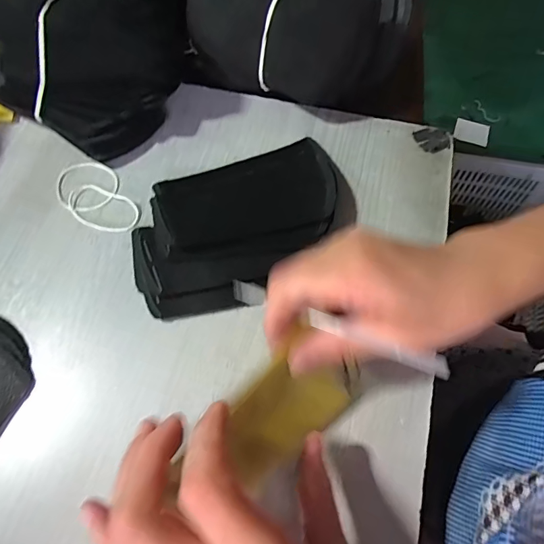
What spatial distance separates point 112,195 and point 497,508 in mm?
341

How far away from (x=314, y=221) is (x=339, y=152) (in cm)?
9.0

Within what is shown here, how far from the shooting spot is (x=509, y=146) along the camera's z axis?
135.1 centimetres

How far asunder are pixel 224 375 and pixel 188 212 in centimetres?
12.8

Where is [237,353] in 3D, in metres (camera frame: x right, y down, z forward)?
(-0.025, 0.057, 0.288)

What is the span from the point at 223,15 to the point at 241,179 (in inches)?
5.41

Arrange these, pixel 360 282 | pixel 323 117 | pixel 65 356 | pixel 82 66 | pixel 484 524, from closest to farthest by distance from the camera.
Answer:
1. pixel 360 282
2. pixel 484 524
3. pixel 65 356
4. pixel 82 66
5. pixel 323 117

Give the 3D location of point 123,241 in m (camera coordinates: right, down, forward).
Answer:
(-0.119, -0.024, 0.327)

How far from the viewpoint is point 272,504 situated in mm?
247

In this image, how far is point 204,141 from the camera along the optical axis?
0.371 metres

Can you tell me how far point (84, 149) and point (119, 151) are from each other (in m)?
0.027

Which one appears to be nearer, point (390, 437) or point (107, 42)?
point (390, 437)

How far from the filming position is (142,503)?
16.5cm

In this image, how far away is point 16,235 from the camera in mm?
331

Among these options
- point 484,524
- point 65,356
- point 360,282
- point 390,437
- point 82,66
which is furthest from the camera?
point 82,66

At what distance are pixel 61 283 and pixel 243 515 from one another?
23.4 cm

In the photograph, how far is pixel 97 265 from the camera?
32.2 cm

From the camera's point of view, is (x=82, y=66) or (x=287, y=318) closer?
(x=287, y=318)

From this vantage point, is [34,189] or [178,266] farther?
[34,189]

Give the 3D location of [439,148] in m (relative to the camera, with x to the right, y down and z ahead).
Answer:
(0.149, -0.110, 0.365)

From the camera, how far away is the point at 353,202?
337 mm

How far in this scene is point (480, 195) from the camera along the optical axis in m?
1.044

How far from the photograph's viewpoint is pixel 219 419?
187mm
